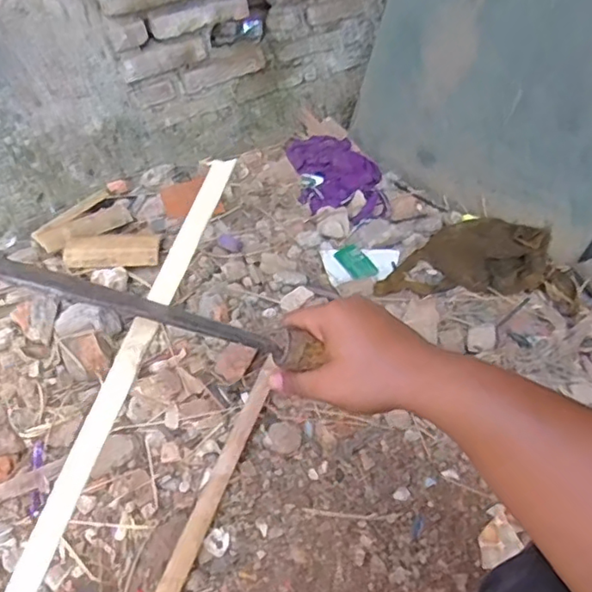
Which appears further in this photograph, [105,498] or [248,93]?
[248,93]

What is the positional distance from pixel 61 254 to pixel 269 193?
1.597 ft

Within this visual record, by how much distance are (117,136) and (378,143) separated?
2.047 ft

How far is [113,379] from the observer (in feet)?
1.310

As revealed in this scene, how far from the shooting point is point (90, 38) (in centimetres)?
118.4

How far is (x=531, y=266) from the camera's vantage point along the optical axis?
1141 mm

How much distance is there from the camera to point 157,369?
3.346 ft

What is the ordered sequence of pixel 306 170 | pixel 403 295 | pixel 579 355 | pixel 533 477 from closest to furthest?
pixel 533 477 → pixel 579 355 → pixel 403 295 → pixel 306 170

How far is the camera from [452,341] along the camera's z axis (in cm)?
105.3

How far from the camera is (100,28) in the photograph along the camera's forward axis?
3.897 feet

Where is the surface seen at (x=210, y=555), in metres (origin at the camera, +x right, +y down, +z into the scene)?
(-0.120, 0.364, 0.810)

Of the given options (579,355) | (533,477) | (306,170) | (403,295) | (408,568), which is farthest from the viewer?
(306,170)

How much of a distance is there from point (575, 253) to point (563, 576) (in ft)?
2.927

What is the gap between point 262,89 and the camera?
1.456 metres

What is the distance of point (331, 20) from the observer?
143.5 centimetres

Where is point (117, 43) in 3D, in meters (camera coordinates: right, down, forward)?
(-0.377, -0.534, 1.221)

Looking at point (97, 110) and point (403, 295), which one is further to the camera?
point (97, 110)

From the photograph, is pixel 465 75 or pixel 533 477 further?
pixel 465 75

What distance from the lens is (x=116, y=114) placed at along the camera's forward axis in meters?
1.290

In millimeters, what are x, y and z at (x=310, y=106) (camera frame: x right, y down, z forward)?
(37, -499, 1520)

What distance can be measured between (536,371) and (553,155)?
1.443ft

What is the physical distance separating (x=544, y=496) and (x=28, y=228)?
4.209 feet

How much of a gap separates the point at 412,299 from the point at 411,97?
0.494m
